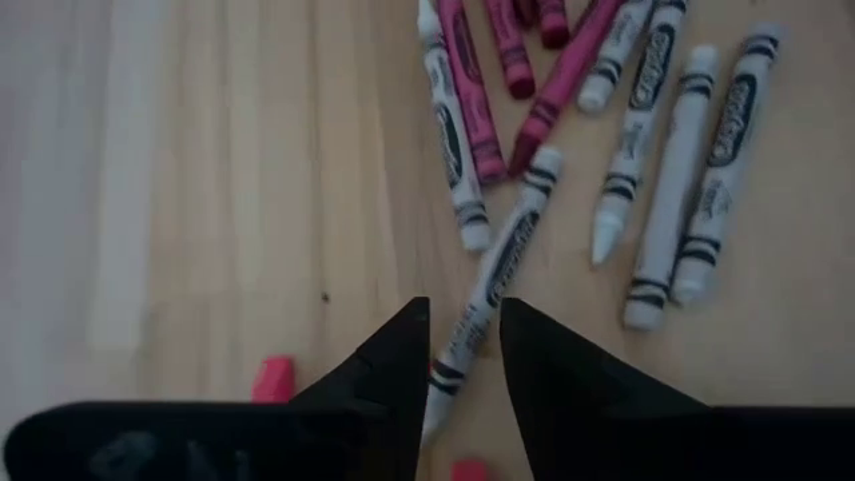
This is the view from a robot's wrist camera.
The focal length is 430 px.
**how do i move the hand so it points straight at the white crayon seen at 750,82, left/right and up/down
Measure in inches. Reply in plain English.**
Roughly 3 inches to the right and 2 inches up.

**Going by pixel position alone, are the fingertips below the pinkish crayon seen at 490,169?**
Yes.

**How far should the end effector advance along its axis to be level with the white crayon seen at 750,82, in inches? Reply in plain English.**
The white crayon seen at 750,82: 1 inch.

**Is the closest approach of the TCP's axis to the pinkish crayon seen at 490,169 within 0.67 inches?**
no

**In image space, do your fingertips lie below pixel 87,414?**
No.

